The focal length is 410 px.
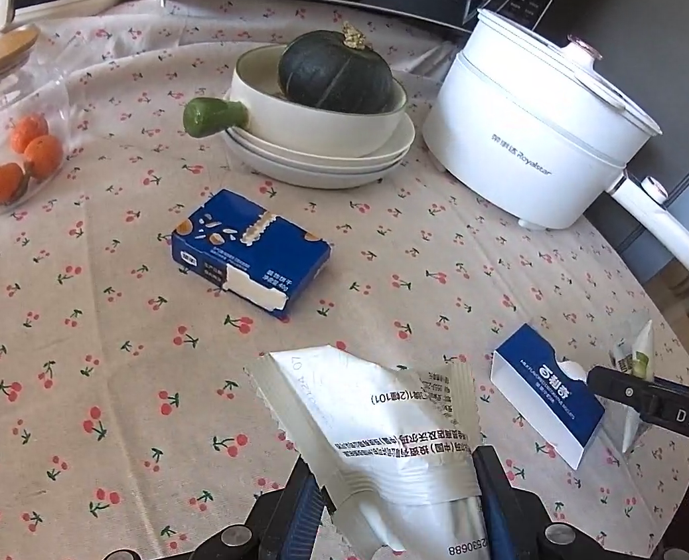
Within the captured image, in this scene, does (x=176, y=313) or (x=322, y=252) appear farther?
(x=322, y=252)

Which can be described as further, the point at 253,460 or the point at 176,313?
the point at 176,313

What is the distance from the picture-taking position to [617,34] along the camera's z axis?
454 mm

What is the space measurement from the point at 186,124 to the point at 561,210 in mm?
356

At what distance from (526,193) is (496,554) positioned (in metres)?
0.363

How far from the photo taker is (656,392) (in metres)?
0.151

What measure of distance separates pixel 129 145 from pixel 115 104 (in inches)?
3.45

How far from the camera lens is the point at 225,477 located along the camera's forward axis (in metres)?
0.180

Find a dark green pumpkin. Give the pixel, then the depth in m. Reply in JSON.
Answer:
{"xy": [337, 71], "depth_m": 0.288}

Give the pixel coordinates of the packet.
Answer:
(639, 350)

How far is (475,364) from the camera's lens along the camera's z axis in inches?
10.30

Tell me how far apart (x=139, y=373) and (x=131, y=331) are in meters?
0.028

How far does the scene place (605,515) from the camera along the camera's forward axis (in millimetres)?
198

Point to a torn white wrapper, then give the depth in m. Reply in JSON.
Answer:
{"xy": [373, 424], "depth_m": 0.099}

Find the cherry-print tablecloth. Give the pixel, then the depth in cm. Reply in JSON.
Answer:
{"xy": [80, 436], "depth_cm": 16.9}

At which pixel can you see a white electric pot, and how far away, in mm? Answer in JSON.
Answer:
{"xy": [533, 130], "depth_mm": 325}

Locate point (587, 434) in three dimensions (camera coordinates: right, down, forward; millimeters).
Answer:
(159, 97, 217)

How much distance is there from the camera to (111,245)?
25.0 centimetres

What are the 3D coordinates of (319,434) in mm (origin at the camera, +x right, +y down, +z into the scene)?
(-7, 41, 103)

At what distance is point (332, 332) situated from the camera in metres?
0.253

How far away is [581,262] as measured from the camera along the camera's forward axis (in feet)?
1.308

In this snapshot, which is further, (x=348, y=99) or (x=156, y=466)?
(x=348, y=99)
